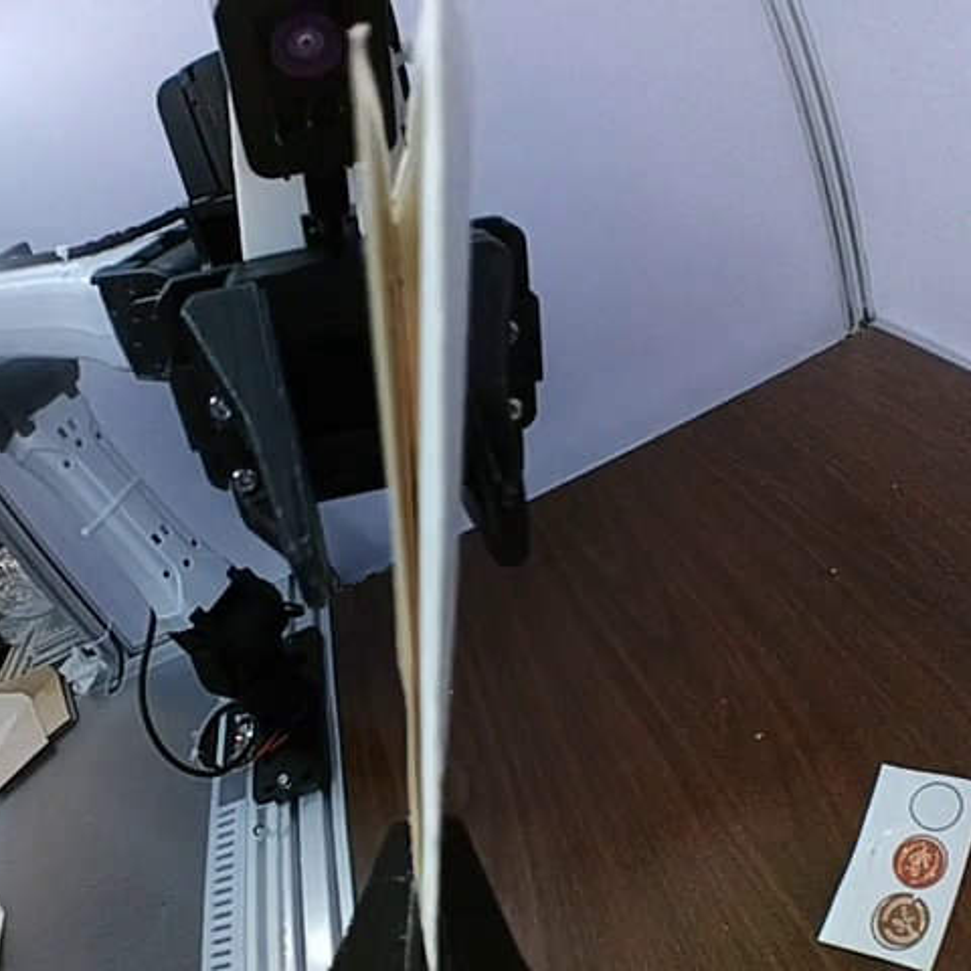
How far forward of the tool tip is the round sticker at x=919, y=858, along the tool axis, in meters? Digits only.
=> 0.10
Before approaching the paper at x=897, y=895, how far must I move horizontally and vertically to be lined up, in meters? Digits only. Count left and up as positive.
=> [-0.25, -0.21]
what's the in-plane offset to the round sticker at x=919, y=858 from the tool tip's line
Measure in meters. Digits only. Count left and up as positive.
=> [-0.27, -0.20]
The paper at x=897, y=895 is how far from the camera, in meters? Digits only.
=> 0.25
